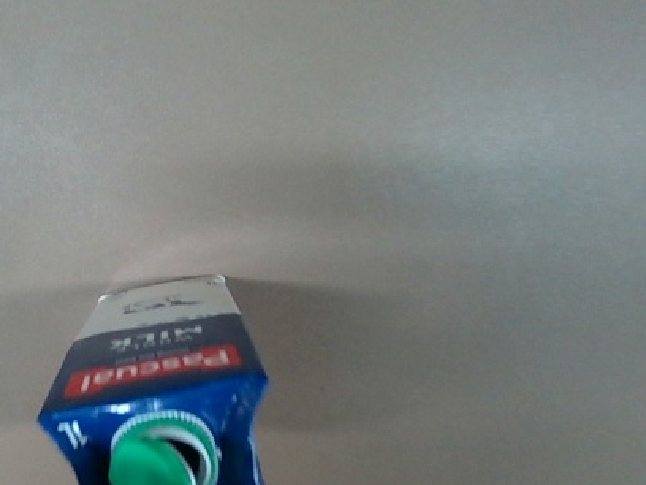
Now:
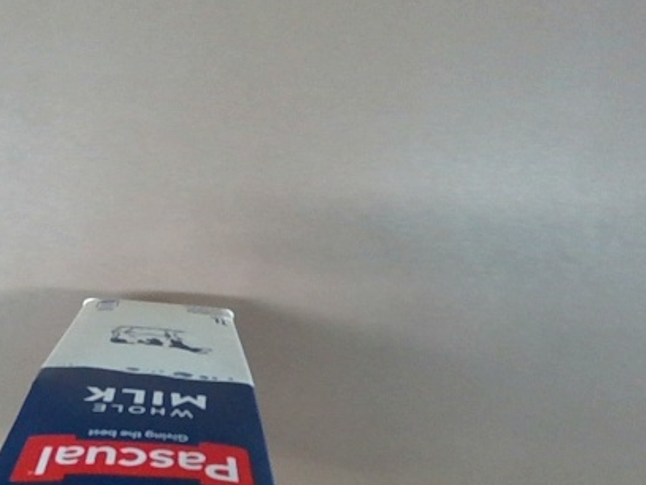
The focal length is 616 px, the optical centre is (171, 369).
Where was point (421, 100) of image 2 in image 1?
[576, 27]
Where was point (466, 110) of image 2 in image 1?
[624, 34]
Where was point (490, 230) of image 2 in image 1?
[641, 165]
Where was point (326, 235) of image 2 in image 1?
[469, 178]
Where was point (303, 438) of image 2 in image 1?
[437, 389]
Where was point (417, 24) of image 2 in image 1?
out of view
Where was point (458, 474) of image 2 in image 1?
[594, 420]
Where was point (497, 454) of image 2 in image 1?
[636, 398]
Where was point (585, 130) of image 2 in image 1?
out of view
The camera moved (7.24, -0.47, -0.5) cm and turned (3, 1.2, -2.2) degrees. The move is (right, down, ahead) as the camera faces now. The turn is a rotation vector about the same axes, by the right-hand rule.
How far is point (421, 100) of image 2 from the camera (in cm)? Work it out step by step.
Match in image 1: (576, 27)
Lens distortion: small
With the camera's turn undone = (576, 27) rotated by (-3, -1.2, 2.2) degrees = (559, 87)
Disparity in x = 559 - 421 = 138 px
Pixels from centre = 559 - 171 = 388 px
Depth = (focal length * move right - pixels from centre * move ahead) / disparity = (616 * 7.24 - 388 * (-0.5)) / 138 = (4459.84 - (-194)) / 138 = 4653.84 / 138 = 33.7 cm
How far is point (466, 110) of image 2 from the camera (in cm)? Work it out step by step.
Match in image 1: (624, 34)
Lens distortion: small
With the camera's turn undone = (624, 34) rotated by (-3, -1.2, 2.2) degrees = (605, 96)
Disparity in x = 605 - 466 = 139 px
Pixels from centre = 605 - 171 = 434 px
Depth = (focal length * move right - pixels from centre * move ahead) / disparity = (616 * 7.24 - 434 * (-0.5)) / 139 = (4459.84 - (-217)) / 139 = 4676.84 / 139 = 33.6 cm
